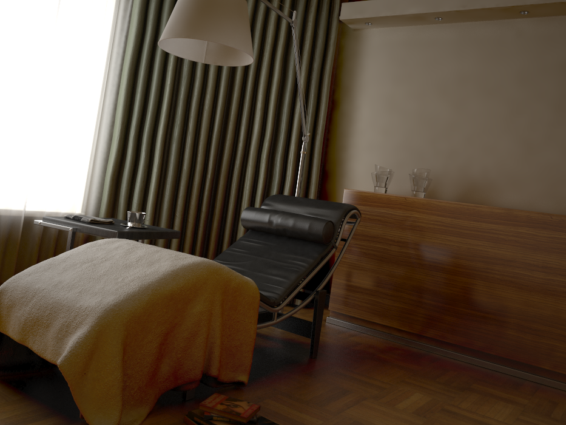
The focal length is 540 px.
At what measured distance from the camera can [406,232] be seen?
3.34m

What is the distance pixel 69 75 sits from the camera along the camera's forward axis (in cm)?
349

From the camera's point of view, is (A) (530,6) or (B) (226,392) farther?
(A) (530,6)

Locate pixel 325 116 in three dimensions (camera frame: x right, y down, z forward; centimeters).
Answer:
(32, -72, 398)

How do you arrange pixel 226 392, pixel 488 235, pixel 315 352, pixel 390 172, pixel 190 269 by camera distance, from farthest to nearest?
1. pixel 390 172
2. pixel 488 235
3. pixel 315 352
4. pixel 226 392
5. pixel 190 269

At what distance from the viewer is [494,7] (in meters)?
3.29

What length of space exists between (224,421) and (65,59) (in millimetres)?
2607

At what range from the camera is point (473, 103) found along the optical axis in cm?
357

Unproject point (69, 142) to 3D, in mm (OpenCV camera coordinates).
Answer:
(-1405, -458, 3525)

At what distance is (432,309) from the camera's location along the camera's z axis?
3.24 meters

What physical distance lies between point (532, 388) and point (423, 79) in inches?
82.8

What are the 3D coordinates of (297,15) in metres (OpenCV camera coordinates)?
(0.11, -1.48, 3.92)

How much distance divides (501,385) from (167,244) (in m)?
2.30

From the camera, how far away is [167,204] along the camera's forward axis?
12.4 feet

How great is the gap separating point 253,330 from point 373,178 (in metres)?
1.66

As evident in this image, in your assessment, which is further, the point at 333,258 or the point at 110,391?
the point at 333,258

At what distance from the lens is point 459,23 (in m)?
3.64

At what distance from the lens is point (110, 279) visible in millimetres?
1931

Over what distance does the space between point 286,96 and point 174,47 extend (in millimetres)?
1466

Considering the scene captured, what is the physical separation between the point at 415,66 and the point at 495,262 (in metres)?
1.57

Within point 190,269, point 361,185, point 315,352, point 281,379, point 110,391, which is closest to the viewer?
point 110,391

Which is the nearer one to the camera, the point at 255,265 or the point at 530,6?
the point at 255,265

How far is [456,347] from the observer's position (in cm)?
318
